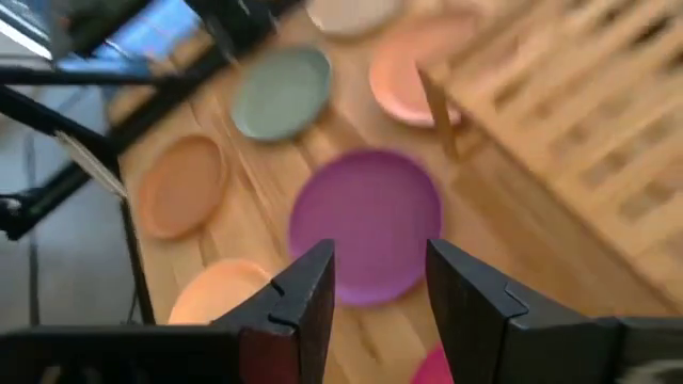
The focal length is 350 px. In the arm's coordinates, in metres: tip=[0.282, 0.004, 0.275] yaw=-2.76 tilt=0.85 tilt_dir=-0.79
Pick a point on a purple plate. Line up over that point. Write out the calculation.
Purple plate: at (368, 223)
Going straight down, the gripper lands at: (473, 314)
Gap right in the image ≈ -0.111 m
Gap up in the image ≈ 0.112 m
Image right, in the arm's axes = (cos(yaw), sin(yaw)) = (cos(-2.76), sin(-2.76)) = (-0.928, -0.372)
Image up, in the arm's axes = (-sin(yaw), cos(yaw)) = (0.372, -0.928)
Move = gap right × image right + gap up × image up = -0.111 × (-0.928, -0.372) + 0.112 × (0.372, -0.928) = (0.145, -0.063) m
Goal = tip + move = (0.282, 0.004) + (0.145, -0.063) = (0.427, -0.059) m
Length of the move = √(0.145² + (-0.063)²) = 0.158 m
Already lined up (within 0.02 m)? 0.158 ≥ 0.02, so no
